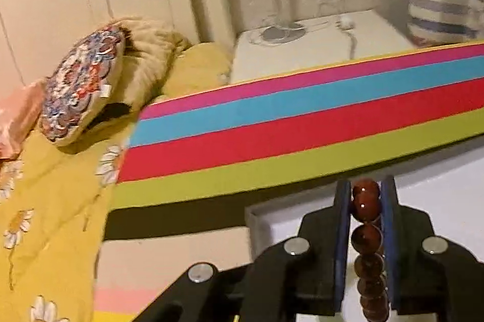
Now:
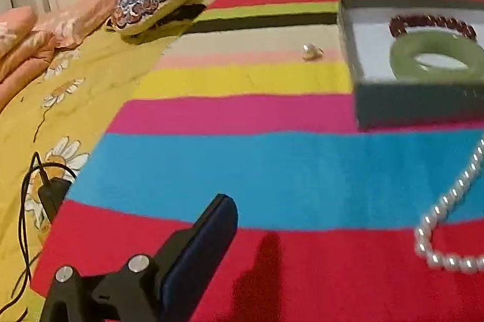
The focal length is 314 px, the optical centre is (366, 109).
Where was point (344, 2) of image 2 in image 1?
[254, 207]
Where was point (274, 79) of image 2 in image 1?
out of view
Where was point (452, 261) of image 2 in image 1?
out of view
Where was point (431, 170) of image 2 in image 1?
out of view
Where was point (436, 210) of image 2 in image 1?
out of view
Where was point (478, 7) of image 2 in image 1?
[414, 164]
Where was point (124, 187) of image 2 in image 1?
out of view
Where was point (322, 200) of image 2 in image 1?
out of view
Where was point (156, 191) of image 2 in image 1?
out of view
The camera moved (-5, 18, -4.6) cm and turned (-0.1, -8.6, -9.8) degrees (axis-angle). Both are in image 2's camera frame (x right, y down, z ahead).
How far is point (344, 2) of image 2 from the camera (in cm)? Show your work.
In image 1: (254, 207)
Lens distortion: too large to triangulate
Depth by eye ≈ 30.8 cm
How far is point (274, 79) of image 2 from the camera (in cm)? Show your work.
In image 1: out of view, so can't triangulate
Depth by eye ≈ 23.5 cm
